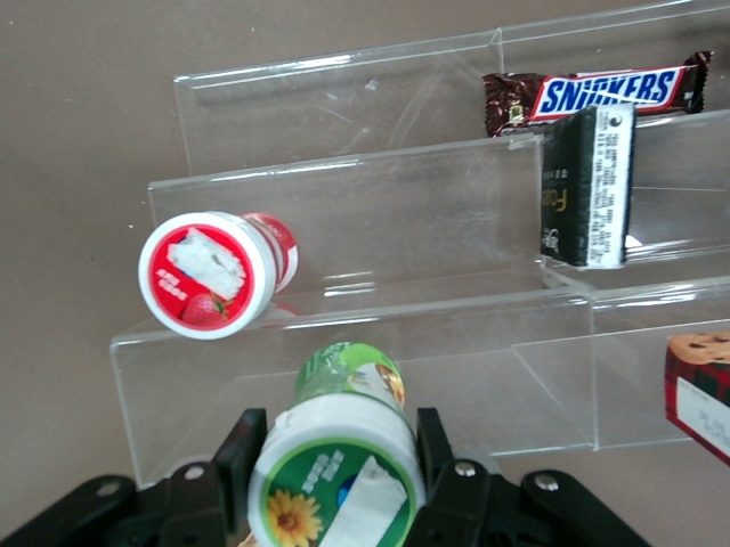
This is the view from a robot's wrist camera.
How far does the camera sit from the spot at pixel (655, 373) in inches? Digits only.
8.3

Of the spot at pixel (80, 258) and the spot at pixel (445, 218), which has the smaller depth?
spot at pixel (445, 218)

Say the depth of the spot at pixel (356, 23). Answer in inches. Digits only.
12.9

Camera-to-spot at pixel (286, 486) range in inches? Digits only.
5.0

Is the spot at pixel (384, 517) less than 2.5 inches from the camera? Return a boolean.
false

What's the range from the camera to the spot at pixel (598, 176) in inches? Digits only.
7.9

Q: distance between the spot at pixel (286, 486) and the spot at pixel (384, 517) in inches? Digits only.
1.2

